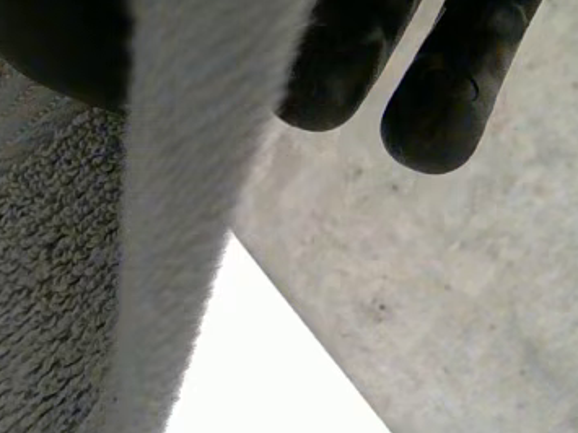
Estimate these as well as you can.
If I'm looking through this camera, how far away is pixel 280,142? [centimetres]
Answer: 68.7 centimetres
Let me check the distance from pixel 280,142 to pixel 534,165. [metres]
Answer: 0.251 metres
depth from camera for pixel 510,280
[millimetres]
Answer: 592 millimetres
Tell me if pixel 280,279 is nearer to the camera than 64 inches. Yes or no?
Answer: Yes
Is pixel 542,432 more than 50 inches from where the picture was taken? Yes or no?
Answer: No
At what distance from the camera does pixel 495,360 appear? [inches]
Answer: 23.8 inches
